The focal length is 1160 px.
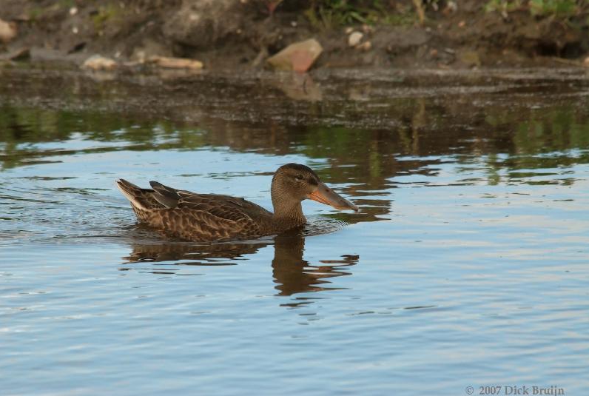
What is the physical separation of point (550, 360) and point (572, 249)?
9.01ft

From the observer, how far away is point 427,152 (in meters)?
13.6

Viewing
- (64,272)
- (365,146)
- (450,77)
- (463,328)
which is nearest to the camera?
(463,328)

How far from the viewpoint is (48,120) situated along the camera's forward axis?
1699 centimetres

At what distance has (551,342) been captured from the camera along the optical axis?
6514 mm

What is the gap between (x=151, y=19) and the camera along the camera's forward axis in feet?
76.7

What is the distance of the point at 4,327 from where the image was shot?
22.8 ft

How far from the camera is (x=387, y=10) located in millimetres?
21906

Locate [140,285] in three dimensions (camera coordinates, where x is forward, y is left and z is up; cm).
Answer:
(798, 106, -60)

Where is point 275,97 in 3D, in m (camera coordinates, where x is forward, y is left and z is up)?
(18.45, 0.30, 1.60)

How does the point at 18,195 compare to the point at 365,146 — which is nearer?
the point at 18,195

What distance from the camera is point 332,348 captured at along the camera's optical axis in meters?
6.48

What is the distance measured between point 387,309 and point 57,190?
534 centimetres

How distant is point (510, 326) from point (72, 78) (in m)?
16.3

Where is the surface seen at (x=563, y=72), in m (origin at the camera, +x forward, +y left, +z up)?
(19.78, -4.60, 2.14)

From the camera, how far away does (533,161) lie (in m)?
12.8

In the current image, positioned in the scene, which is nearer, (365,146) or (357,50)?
(365,146)

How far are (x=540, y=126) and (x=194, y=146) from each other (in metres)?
4.54

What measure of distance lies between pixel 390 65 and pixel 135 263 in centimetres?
1275

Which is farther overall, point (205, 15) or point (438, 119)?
point (205, 15)

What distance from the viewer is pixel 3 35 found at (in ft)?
83.6

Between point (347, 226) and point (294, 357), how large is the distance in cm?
399

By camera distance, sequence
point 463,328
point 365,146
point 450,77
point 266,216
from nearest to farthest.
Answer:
point 463,328
point 266,216
point 365,146
point 450,77
